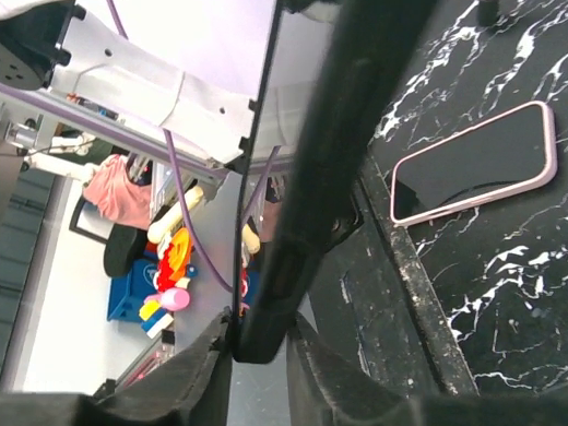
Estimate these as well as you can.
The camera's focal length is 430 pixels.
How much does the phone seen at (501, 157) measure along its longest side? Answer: About 15.6 cm.
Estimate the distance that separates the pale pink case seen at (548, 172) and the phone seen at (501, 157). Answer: About 4.6 cm.
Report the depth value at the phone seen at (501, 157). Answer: About 35.9 cm.
